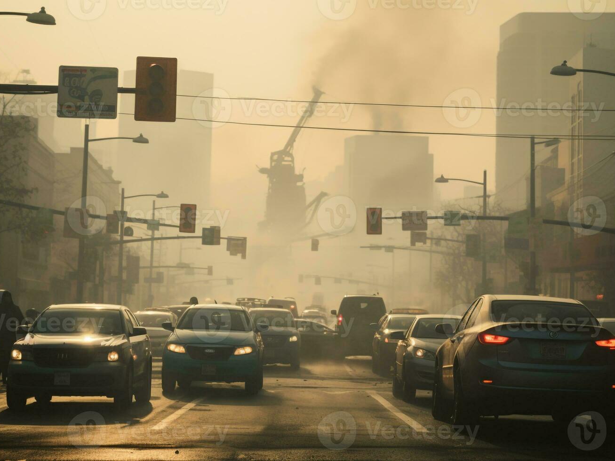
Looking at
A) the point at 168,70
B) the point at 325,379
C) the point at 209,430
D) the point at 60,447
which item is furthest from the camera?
the point at 325,379

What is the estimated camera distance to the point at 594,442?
36.3ft

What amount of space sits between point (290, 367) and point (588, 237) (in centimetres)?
4185

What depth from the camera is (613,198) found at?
76.2m

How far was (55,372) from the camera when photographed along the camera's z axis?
14.0 metres

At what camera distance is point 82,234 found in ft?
150

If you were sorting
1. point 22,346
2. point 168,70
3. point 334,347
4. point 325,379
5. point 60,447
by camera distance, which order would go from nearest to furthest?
point 60,447 < point 22,346 < point 168,70 < point 325,379 < point 334,347

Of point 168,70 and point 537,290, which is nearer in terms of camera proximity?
point 168,70

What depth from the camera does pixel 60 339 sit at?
1446cm

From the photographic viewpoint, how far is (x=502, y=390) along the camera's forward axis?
36.4 ft

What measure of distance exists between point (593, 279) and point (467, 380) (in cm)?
5460

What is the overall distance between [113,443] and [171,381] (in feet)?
26.0

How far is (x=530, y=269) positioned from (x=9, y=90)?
32931 millimetres

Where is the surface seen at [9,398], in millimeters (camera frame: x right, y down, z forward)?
(-4513, 2538, 14082)

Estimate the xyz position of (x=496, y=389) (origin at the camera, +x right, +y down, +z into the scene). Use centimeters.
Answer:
(225, 190, 1110)

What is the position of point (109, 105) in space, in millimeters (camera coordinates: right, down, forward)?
(-3941, -2500, 18557)

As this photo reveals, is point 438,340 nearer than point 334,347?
Yes

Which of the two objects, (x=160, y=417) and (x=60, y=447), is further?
(x=160, y=417)

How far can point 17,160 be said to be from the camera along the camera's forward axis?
6624 cm

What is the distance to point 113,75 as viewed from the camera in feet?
61.3

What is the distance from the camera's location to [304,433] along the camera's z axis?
11.6 m

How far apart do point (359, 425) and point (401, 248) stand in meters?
64.4

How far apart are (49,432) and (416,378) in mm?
7543
